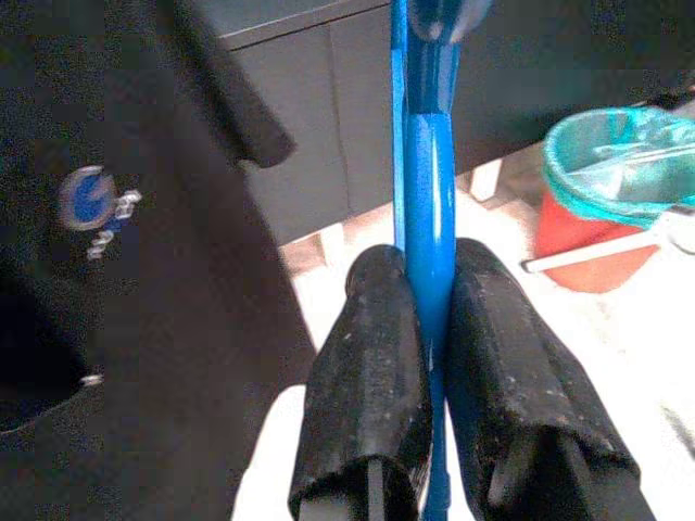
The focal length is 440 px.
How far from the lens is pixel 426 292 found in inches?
3.09

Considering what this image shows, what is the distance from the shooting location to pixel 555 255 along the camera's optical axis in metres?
0.787

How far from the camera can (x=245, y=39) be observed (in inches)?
17.36

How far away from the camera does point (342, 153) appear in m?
0.617

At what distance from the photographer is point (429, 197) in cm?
7.9

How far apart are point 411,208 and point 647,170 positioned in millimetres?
721

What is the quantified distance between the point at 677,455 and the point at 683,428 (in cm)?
4.3

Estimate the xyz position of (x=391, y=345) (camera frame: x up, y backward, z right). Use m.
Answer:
(-0.013, -0.062, 0.006)

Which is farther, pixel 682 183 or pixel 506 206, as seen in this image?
pixel 506 206

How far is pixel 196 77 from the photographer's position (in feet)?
0.908

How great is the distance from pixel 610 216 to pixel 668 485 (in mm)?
407

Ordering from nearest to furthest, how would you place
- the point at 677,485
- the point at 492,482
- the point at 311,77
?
1. the point at 492,482
2. the point at 311,77
3. the point at 677,485

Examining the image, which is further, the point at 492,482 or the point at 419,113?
the point at 419,113

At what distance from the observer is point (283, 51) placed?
46.7cm

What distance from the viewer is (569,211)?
29.01 inches

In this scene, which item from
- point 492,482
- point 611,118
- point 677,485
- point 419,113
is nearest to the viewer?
point 492,482

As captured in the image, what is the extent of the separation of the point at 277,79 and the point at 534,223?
692 mm

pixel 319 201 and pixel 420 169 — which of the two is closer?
pixel 420 169

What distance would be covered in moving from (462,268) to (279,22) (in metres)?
0.444

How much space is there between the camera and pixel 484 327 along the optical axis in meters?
0.065

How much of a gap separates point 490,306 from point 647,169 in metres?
0.725

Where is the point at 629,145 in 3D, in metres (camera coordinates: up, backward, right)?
(0.197, -0.782, 0.505)

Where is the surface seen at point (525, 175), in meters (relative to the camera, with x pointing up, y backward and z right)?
(0.193, -1.051, 0.427)
